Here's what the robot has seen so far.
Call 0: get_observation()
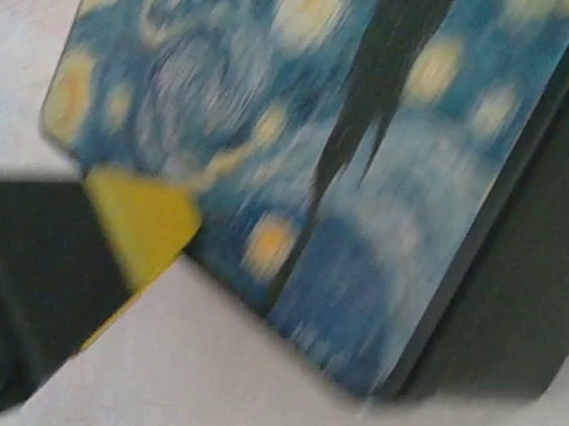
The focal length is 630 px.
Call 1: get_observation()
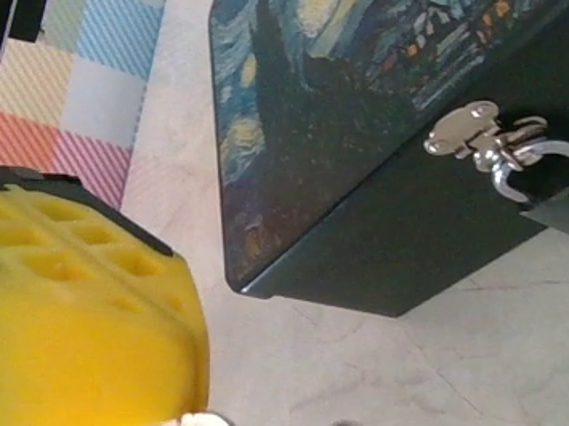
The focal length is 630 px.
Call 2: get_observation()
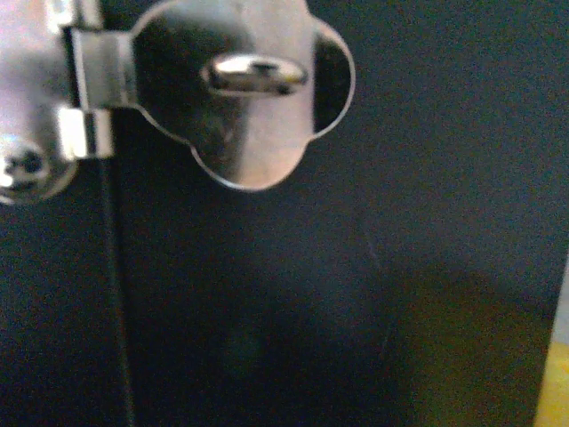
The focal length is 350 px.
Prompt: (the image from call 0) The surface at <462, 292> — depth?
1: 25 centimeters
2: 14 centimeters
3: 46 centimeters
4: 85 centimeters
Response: 2

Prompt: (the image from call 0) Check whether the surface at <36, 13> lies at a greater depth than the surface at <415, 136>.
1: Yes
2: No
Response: 1

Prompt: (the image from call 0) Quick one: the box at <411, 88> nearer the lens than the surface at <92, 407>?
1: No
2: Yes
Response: 2

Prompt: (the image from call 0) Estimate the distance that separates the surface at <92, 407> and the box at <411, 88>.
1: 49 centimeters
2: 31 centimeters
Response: 2

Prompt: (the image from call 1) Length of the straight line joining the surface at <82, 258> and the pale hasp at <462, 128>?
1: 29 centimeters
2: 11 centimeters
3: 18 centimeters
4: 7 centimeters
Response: 2

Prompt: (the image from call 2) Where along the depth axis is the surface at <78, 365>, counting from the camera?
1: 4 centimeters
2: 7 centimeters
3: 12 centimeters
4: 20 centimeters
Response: 2

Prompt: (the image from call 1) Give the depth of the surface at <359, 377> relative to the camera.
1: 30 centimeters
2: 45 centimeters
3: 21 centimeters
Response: 1

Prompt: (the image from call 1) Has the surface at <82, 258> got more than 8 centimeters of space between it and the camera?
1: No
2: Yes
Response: 2

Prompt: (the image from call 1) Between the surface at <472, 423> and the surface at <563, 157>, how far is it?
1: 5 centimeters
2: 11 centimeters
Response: 2

